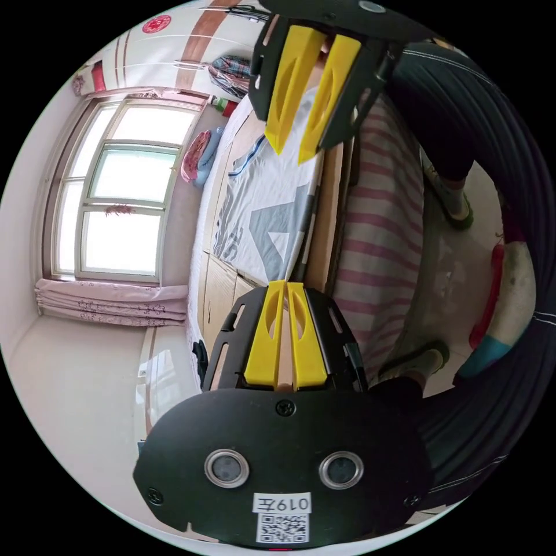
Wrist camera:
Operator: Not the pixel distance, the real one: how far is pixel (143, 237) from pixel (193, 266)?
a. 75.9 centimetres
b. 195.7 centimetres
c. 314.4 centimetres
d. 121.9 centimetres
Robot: d. 121.9 centimetres
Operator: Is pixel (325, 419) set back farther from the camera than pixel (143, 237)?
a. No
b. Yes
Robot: a. No
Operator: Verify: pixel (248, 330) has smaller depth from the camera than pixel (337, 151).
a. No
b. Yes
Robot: b. Yes
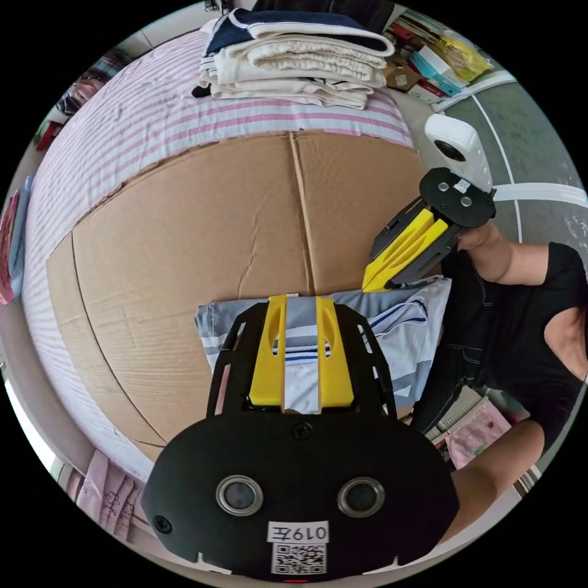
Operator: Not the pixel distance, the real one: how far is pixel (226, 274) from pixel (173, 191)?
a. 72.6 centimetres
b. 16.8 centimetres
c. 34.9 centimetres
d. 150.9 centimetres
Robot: b. 16.8 centimetres
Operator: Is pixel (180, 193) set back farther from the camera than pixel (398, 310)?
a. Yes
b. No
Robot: b. No
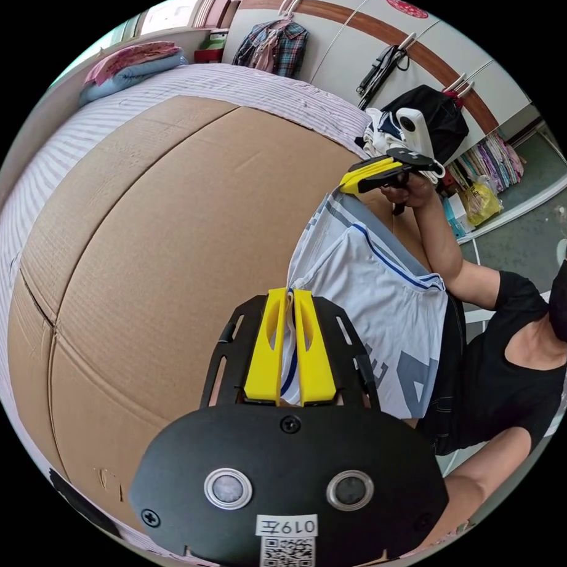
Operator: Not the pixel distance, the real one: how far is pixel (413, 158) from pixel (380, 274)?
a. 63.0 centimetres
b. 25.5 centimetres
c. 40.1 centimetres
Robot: b. 25.5 centimetres
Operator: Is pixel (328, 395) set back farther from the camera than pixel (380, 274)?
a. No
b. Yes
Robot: a. No
